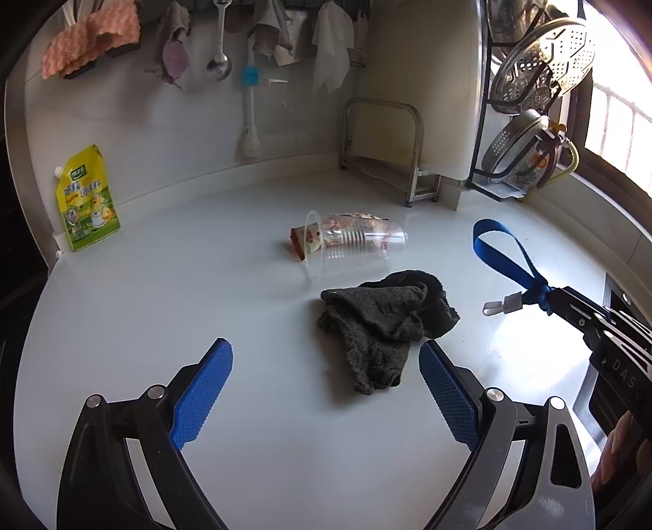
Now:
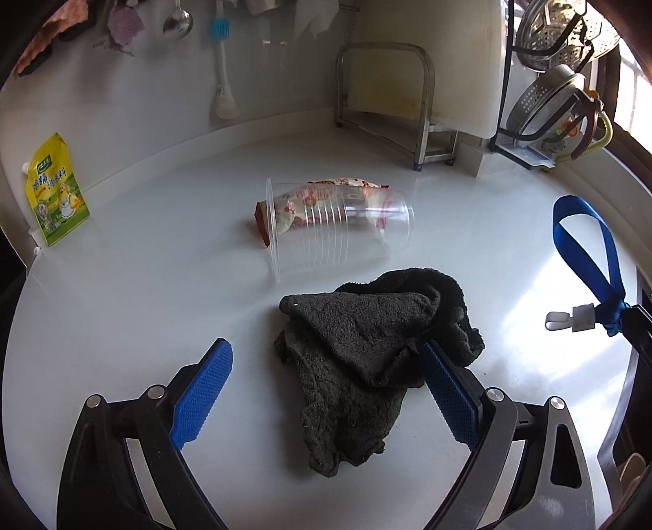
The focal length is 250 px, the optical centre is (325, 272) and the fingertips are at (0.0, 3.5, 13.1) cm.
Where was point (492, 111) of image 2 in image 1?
[466, 158]
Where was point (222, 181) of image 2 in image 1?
[251, 210]
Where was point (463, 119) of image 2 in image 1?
[444, 165]
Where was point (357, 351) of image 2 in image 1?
[377, 319]
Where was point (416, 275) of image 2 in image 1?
[411, 275]
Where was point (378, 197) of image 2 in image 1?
[381, 226]
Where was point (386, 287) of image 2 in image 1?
[392, 283]
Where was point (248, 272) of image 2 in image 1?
[287, 278]
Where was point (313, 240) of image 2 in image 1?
[337, 256]
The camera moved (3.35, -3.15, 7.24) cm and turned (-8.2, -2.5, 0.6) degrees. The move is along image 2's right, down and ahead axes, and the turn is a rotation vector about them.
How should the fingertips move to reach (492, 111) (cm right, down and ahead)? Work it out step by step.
In image 1: (466, 158)
Lens distortion: too large to triangulate
Depth by eye ≈ 17.1 cm
Right of the camera ≈ 17.0 cm
Down from the camera ≈ -16.5 cm
Offset = (right, down, depth) − fingertips = (17.0, -16.5, 17.1) − (0.0, 3.5, 13.1) = (17.0, -20.0, 4.0) cm
Would the fingertips close on that exact spot? no
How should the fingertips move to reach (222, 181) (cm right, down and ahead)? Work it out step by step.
In image 1: (251, 210)
Lens distortion: too large to triangulate
Depth by eye ≈ 28.8 cm
Right of the camera ≈ -13.4 cm
Down from the camera ≈ -11.8 cm
Offset = (right, down, depth) − fingertips = (-13.4, -11.8, 28.8) − (0.0, 3.5, 13.1) = (-13.4, -15.3, 15.7) cm
Would the fingertips close on that exact spot? no
